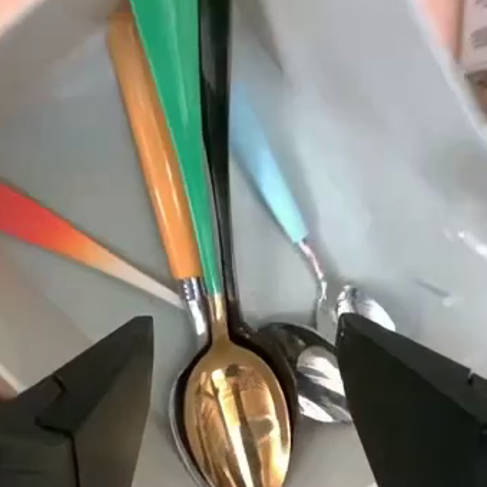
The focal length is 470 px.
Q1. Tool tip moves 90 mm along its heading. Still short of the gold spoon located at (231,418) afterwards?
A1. no

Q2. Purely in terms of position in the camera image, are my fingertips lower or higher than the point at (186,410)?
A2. In the camera image, the fingertips appear higher than the point at (186,410).

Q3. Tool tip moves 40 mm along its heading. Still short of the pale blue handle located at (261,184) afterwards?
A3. yes

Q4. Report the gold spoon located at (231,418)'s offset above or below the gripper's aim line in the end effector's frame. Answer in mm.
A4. For the arm to point straight at the gold spoon located at (231,418), its up/down shift in gripper coordinates is 62 mm down.

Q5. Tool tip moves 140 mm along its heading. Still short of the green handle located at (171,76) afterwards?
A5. no

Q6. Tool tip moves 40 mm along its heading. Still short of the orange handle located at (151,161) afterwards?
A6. yes

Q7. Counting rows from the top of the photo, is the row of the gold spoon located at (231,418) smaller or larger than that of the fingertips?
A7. The row number is larger for the gold spoon located at (231,418).

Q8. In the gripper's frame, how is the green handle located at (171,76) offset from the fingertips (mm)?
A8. It's 21 mm to the left, 58 mm up and 66 mm forward.

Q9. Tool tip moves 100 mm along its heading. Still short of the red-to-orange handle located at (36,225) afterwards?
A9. no

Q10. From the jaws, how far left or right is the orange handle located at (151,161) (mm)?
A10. Roughly 30 mm to the left.

